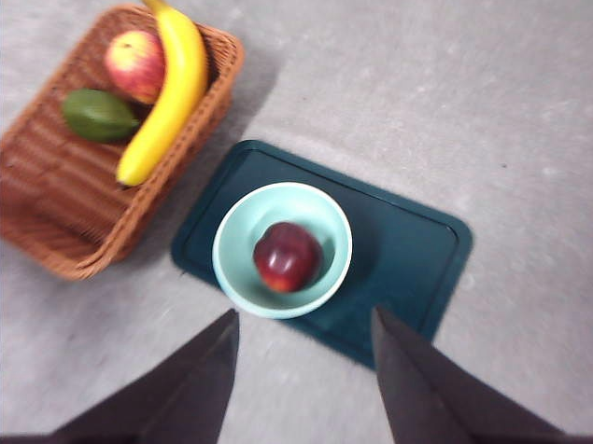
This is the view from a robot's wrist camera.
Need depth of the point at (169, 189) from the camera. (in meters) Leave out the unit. 0.453
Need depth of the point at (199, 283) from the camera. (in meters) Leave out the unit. 0.422
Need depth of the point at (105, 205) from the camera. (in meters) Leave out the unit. 0.458
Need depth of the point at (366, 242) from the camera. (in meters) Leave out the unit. 0.410
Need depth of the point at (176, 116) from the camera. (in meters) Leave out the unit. 0.434
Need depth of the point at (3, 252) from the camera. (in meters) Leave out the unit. 0.466
